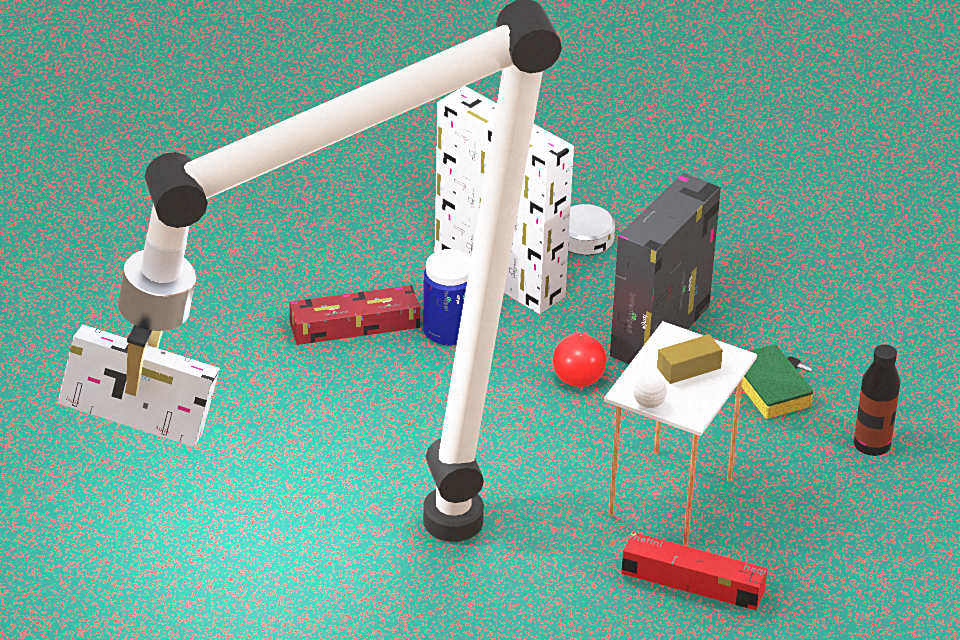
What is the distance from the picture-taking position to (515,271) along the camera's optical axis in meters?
4.234

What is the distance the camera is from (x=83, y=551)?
3.847m

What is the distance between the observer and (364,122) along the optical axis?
3414 mm

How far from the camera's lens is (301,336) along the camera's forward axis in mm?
4168

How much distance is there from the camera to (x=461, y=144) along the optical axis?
418.4 cm

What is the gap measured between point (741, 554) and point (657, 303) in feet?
1.321

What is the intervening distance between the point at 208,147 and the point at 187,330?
1.427ft

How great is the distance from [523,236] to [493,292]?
1.799 ft

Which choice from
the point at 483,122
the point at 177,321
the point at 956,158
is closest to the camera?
the point at 177,321

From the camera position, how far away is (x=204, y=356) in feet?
13.625

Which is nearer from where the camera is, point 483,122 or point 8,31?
point 483,122

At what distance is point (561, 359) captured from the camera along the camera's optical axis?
4.087 m

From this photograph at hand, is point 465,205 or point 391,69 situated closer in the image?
point 465,205

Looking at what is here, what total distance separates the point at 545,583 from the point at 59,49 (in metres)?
1.399

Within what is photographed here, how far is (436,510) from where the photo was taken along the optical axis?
3872mm

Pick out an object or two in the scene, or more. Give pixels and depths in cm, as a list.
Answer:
- ball [650,391]: 374.0 cm
- jar [444,295]: 412.1 cm

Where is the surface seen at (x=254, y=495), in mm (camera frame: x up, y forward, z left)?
(-232, 3937, 298)

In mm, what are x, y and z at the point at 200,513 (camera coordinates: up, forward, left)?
(-253, 3908, 366)
